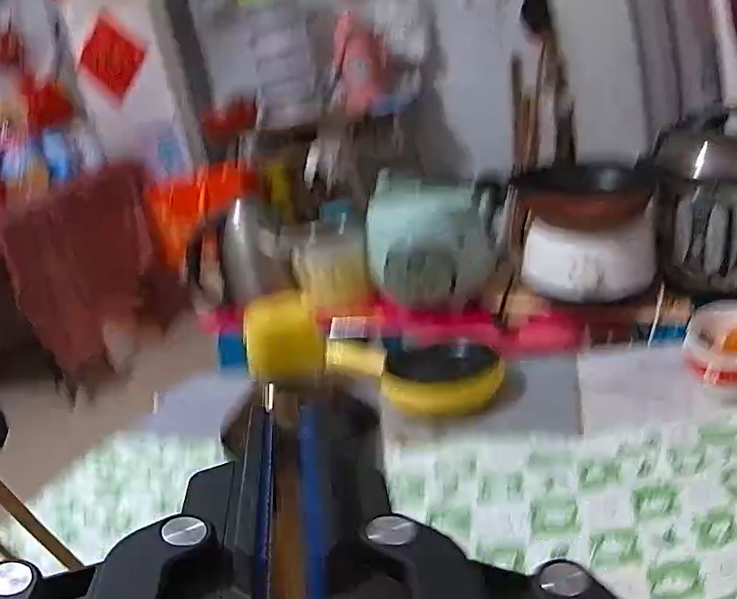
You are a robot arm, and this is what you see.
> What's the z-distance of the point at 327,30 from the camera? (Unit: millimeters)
roughly 2247 mm
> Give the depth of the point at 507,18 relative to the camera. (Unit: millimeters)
roughly 2065 mm
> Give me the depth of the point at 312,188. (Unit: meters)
roughly 2.065 m
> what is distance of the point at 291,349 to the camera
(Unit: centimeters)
roughly 23.2 cm
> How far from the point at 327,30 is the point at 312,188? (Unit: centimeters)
roughly 78.3 cm
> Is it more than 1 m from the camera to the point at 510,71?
yep
